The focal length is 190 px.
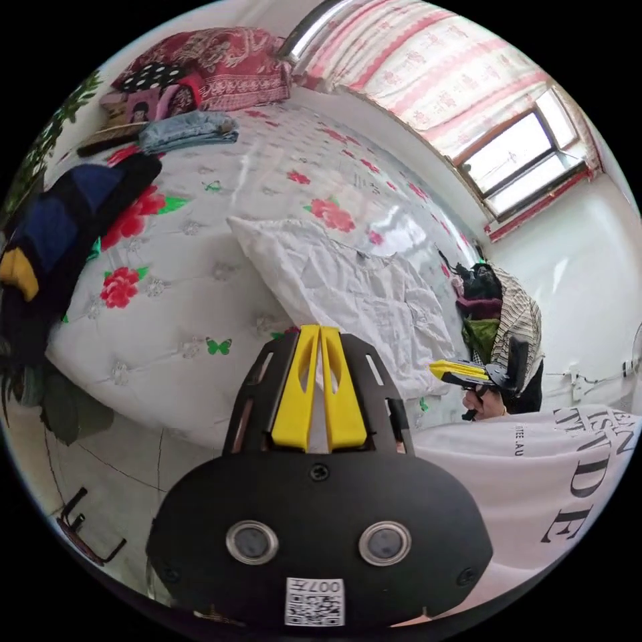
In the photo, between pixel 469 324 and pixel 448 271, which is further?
pixel 448 271

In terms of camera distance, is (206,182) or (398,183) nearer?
(206,182)

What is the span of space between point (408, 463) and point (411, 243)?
973 mm

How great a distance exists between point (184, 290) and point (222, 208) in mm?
254

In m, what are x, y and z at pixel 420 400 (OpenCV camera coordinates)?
(0.288, 0.214, 0.483)

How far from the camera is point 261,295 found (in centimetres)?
37.2

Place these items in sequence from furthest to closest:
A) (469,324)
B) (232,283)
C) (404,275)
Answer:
1. (469,324)
2. (404,275)
3. (232,283)

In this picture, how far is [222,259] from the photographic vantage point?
0.357 metres

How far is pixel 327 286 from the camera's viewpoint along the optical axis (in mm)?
436

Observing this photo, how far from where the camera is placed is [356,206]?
26.87 inches

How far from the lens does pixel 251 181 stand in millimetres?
471

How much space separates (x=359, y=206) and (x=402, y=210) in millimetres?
435

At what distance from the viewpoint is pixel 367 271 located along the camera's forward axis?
540 mm

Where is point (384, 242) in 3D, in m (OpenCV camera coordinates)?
(0.242, -0.328, 0.672)

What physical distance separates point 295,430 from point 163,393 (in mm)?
309

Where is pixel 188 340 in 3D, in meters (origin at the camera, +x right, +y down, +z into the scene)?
(-0.232, 0.023, 0.280)

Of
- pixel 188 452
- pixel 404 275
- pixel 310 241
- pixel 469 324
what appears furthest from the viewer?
pixel 469 324

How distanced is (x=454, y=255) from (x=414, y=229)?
0.546 metres

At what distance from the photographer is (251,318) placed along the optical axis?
0.348 m

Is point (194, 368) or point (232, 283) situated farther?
point (232, 283)

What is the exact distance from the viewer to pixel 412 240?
82.9 cm

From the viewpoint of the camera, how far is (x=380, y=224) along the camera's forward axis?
72.2 centimetres

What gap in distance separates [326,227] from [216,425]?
57.9 centimetres
